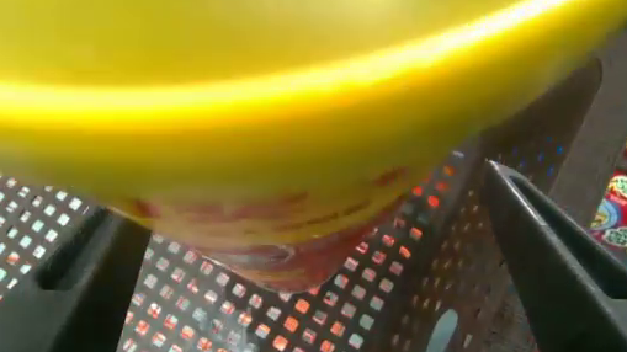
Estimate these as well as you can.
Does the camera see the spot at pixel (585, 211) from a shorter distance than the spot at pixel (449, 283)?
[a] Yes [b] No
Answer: [a] Yes
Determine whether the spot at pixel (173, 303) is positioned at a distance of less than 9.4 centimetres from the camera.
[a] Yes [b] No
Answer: [b] No
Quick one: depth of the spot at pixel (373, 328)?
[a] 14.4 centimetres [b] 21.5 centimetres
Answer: [b] 21.5 centimetres
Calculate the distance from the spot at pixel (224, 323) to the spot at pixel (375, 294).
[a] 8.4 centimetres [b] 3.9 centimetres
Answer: [a] 8.4 centimetres
